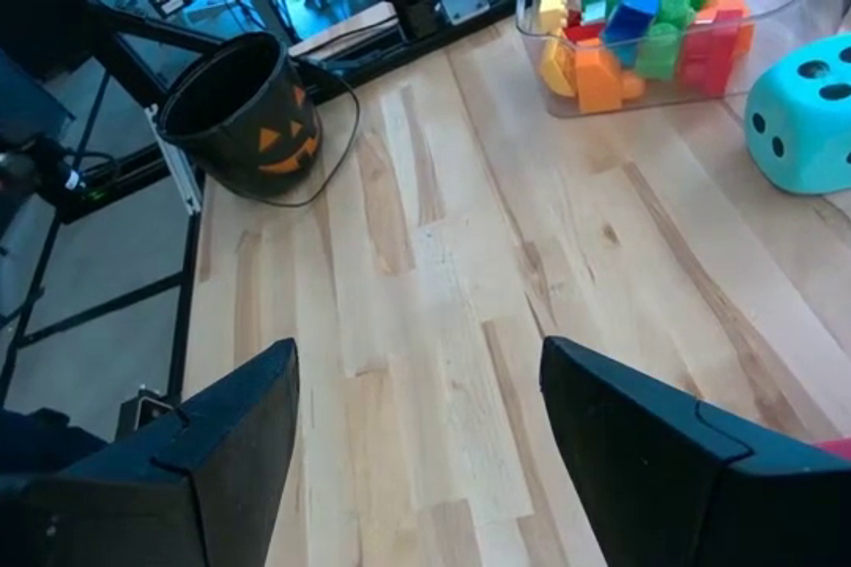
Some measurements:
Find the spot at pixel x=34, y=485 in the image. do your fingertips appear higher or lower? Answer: higher
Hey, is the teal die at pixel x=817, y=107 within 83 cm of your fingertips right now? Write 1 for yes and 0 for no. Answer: 1
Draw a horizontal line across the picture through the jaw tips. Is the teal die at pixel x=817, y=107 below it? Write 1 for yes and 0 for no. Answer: 0
